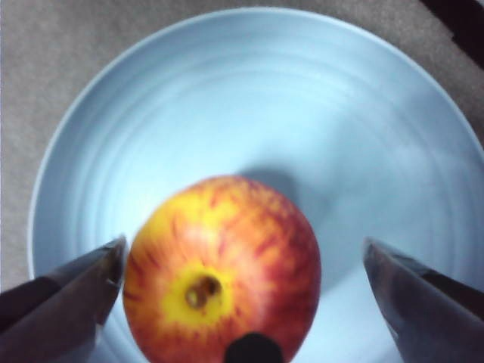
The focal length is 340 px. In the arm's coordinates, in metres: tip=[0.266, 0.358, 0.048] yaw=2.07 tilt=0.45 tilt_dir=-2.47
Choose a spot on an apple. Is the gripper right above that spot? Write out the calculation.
Apple: at (224, 264)
Where the gripper would land: (247, 246)
Error right in the image ≈ -0.004 m
Error up in the image ≈ -0.001 m
Image right, in the arm's axes = (cos(yaw), sin(yaw)) = (cos(2.07), sin(2.07)) = (-0.479, 0.878)
Image up, in the arm's axes = (-sin(yaw), cos(yaw)) = (-0.878, -0.479)
Move = error right · image right + error up · image up = -0.004 · (-0.479, 0.878) + (-0.001) · (-0.878, -0.479) = (0.003, -0.003) m
New position = tip + move = (0.266, 0.358) + (0.003, -0.003) = (0.269, 0.355) m
Length of the move = √(0.003² + (-0.003)²) = 0.004 m
Lined up (within 0.02 m)? 0.004 < 0.02, so yes
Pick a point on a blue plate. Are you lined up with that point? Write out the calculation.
Blue plate: at (293, 100)
Where the gripper would land: (247, 246)
Error right in the image ≈ 0.018 m
Error up in the image ≈ 0.065 m
Image right, in the arm's axes = (cos(yaw), sin(yaw)) = (cos(2.07), sin(2.07)) = (-0.479, 0.878)
Image up, in the arm's axes = (-sin(yaw), cos(yaw)) = (-0.878, -0.479)
Move = error right · image right + error up · image up = 0.018 · (-0.479, 0.878) + 0.065 · (-0.878, -0.479) = (-0.066, -0.015) m
New position = tip + move = (0.266, 0.358) + (-0.066, -0.015) = (0.200, 0.343) m
Length of the move = √((-0.066)² + (-0.015)²) = 0.068 m
Lined up (within 0.02 m)? 0.068 ≥ 0.02, so no
